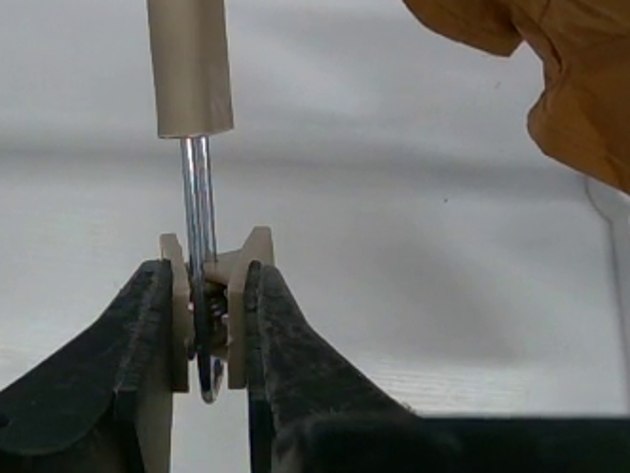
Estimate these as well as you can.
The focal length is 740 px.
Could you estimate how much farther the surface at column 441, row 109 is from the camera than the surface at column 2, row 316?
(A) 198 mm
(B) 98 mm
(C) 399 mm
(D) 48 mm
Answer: B
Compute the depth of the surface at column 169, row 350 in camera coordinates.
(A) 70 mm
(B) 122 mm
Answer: B
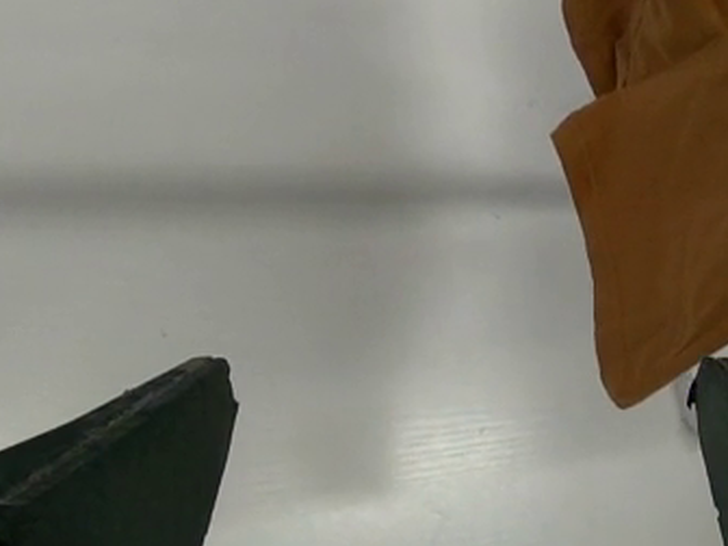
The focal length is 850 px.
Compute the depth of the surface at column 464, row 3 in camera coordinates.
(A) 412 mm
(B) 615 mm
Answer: B
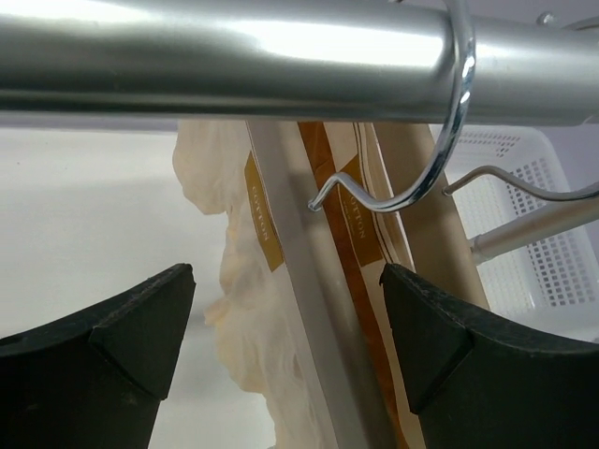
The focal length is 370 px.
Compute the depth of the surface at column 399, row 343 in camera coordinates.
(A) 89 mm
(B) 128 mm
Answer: B
